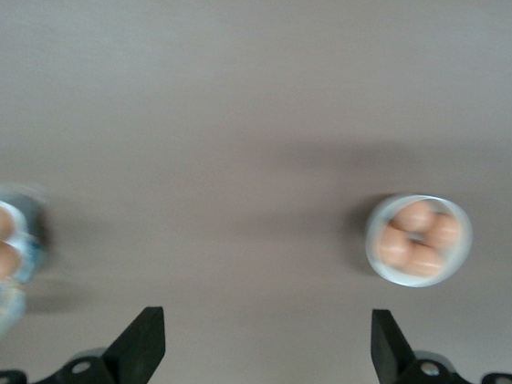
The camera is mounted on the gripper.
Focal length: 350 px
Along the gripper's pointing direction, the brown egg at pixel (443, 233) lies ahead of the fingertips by 25.6 cm.
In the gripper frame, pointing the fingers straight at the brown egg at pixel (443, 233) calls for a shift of 19.2 cm to the right and 2.4 cm down.
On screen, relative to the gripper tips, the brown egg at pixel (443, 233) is higher.
